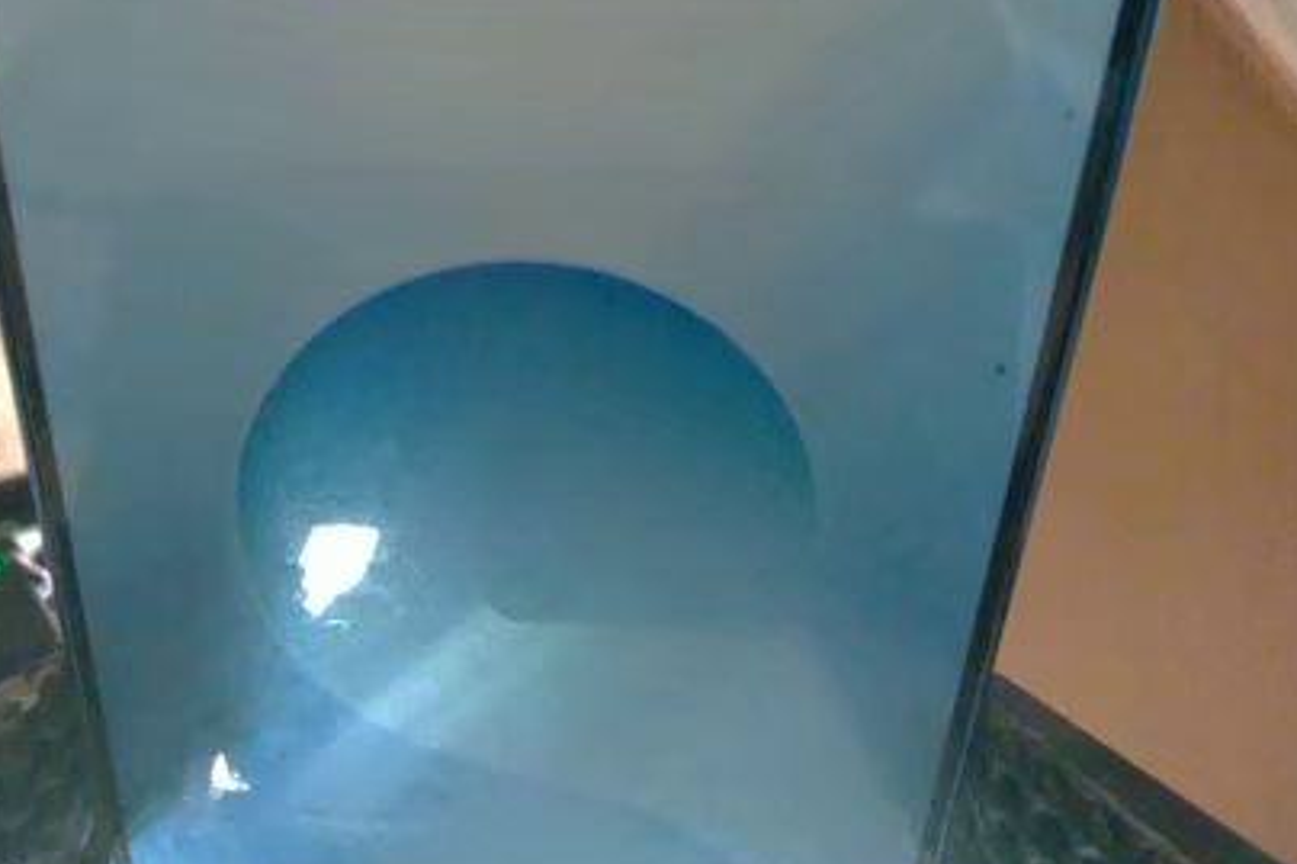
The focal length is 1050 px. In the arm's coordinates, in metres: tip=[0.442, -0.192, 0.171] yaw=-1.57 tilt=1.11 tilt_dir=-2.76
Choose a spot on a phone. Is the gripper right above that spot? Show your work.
Phone: at (547, 130)
Where the gripper would land: (534, 721)
Error right in the image ≈ 0.027 m
Error up in the image ≈ 0.034 m
Image right, in the arm's axes = (cos(yaw), sin(yaw)) = (cos(-1.57), sin(-1.57)) = (0.001, -1.000)
Image up, in the arm's axes = (-sin(yaw), cos(yaw)) = (1.000, 0.001)
Move = error right × image right + error up × image up = 0.027 × (0.001, -1.000) + 0.034 × (1.000, 0.001) = (0.034, -0.027) m
Target = tip + move = (0.442, -0.192) + (0.034, -0.027) = (0.476, -0.219) m
Distance to move = √(0.034² + (-0.027)²) = 0.043 m
Lined up (within 0.02 m)? 0.043 ≥ 0.02, so no
